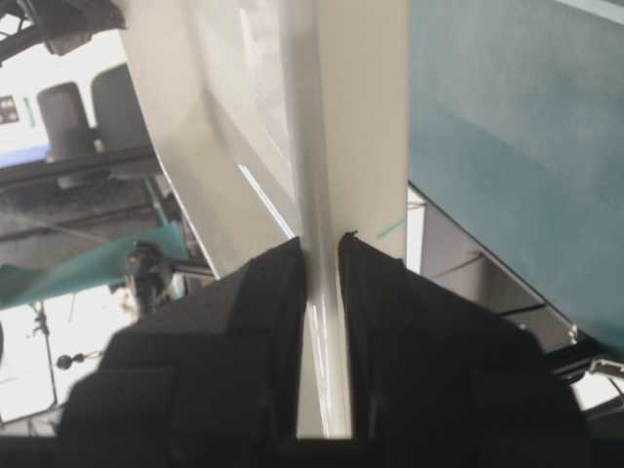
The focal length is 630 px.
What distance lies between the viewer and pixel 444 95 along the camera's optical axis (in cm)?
73.6

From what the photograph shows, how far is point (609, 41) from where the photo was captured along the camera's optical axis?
49.4 centimetres

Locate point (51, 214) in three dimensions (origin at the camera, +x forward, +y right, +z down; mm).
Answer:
(3855, -1563, -177)

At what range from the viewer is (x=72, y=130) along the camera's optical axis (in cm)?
240.5

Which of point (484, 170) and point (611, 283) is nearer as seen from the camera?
point (611, 283)

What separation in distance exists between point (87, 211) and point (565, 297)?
366.7cm

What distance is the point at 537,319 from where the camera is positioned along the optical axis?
2.232 ft

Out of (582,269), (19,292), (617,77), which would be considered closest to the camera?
(617,77)

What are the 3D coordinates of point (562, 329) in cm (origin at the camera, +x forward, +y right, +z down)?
(65.0, 26.1, 8.8)

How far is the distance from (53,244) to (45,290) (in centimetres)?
45.1

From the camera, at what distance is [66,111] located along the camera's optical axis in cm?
240.5

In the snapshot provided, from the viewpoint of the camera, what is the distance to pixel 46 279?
3.442 m

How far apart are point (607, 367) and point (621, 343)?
0.033m

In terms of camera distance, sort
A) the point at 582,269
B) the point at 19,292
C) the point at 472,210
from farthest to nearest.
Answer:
the point at 19,292, the point at 472,210, the point at 582,269

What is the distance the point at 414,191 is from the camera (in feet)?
2.818

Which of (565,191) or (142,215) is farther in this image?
(142,215)

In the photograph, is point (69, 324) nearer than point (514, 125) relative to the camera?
No

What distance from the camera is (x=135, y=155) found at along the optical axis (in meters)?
2.161

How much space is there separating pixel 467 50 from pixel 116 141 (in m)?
1.987

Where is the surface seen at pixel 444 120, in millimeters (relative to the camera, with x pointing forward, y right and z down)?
(750, 161, -145)

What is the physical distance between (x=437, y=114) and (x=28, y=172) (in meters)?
1.707

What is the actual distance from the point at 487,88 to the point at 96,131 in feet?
6.791

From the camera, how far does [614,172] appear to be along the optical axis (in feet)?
1.720
